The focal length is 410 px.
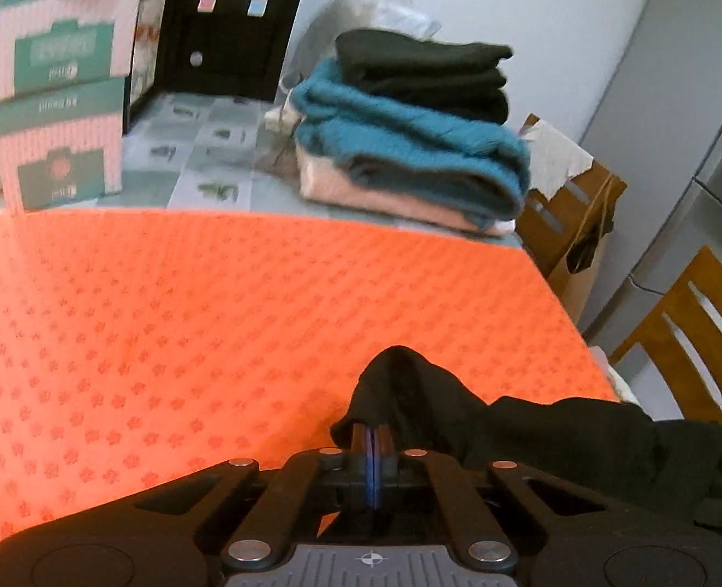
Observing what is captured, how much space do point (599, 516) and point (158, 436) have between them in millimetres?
263

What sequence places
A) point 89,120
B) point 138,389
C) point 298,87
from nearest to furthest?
point 138,389 → point 89,120 → point 298,87

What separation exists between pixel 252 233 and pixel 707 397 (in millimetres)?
1030

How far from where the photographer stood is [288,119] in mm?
676

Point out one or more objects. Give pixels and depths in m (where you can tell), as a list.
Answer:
- orange mat [158,337]: 0.301 m
- black garment [541,436]

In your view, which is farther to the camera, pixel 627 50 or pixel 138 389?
pixel 627 50

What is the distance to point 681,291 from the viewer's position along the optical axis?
2.690 feet

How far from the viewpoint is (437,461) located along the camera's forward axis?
9.3cm

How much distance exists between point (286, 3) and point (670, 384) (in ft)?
4.11

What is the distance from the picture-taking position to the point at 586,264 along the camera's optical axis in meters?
0.86

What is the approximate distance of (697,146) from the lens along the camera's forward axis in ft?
2.64

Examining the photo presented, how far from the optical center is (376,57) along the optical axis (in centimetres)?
45.8

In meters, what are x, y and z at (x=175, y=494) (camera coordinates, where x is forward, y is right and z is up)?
(0.071, -0.039, -0.041)

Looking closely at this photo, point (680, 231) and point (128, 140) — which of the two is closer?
point (128, 140)

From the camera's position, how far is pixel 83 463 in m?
0.21

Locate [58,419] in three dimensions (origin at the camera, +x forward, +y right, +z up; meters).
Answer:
(0.221, -0.216, -0.082)

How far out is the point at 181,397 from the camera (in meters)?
0.27

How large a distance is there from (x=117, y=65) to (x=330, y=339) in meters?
0.38
